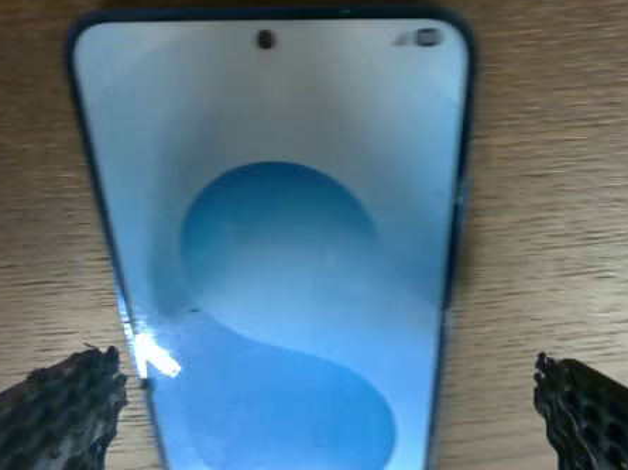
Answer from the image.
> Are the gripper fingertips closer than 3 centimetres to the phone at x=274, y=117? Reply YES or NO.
NO
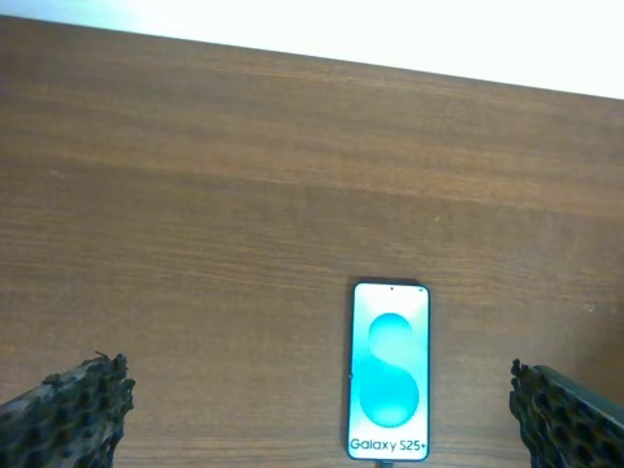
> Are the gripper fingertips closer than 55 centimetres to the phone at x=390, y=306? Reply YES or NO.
YES
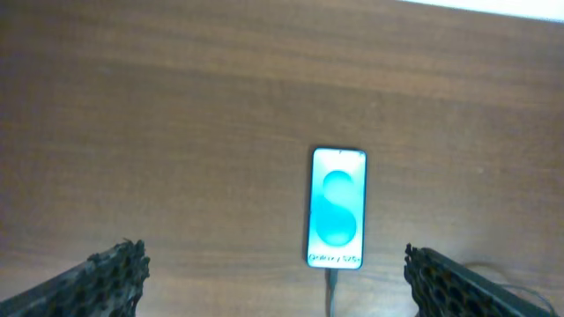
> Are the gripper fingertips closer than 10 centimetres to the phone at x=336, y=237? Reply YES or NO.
NO
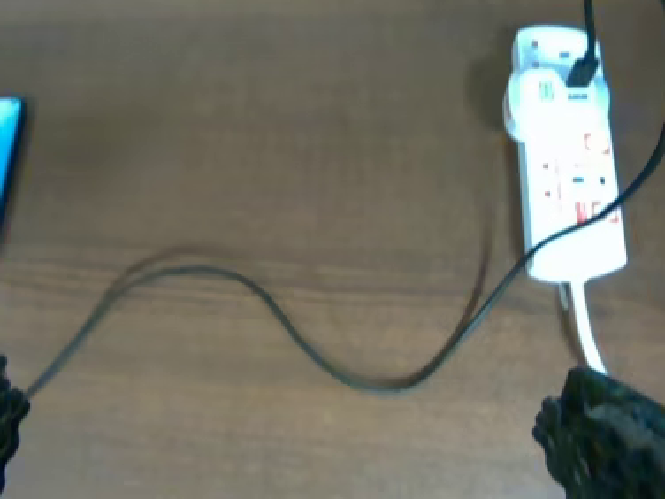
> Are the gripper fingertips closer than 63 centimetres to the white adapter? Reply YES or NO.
YES
